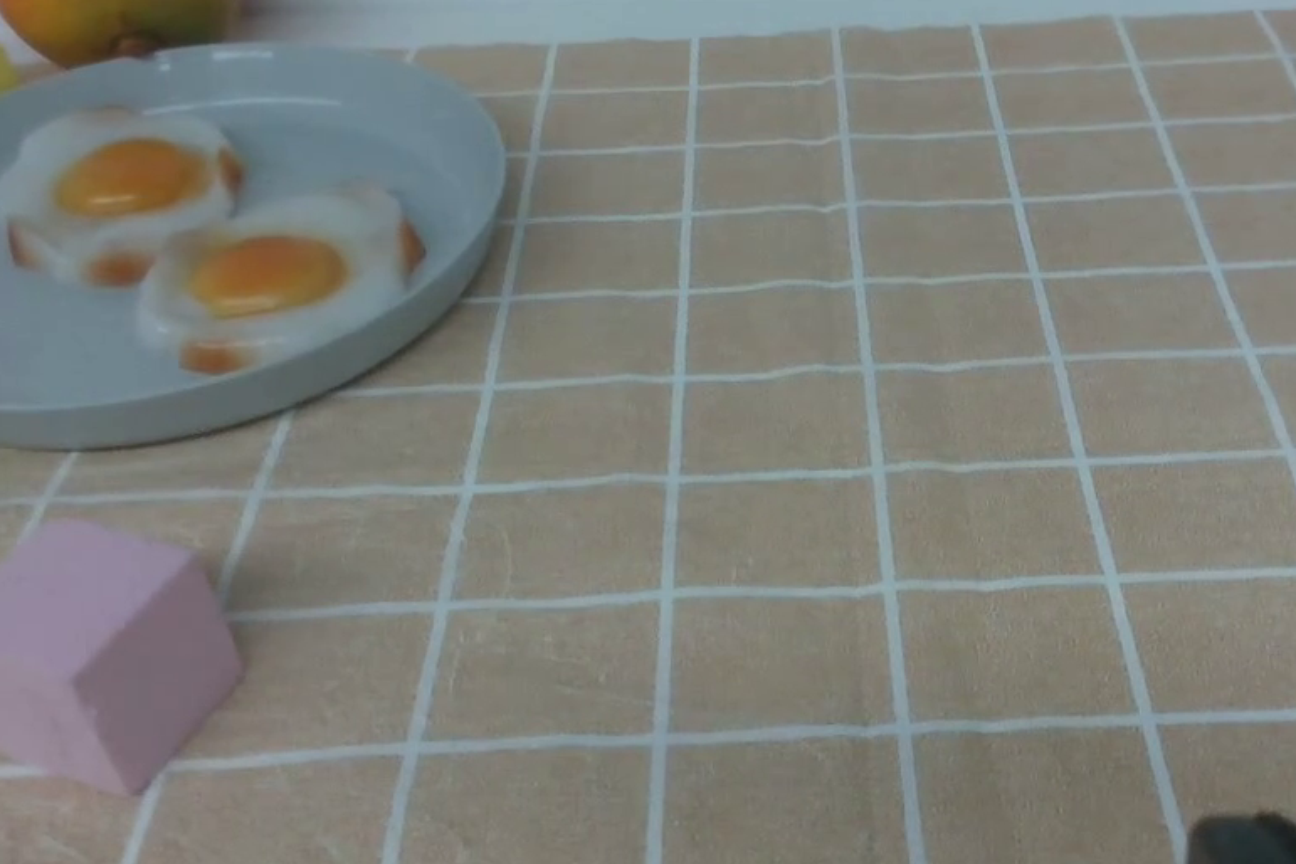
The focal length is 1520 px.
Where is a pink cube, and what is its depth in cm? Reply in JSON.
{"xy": [86, 654], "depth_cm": 27.2}
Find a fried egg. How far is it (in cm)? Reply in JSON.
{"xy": [123, 179], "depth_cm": 44.4}
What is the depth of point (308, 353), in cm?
36.8
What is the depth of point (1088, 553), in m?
0.335
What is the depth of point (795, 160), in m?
0.468
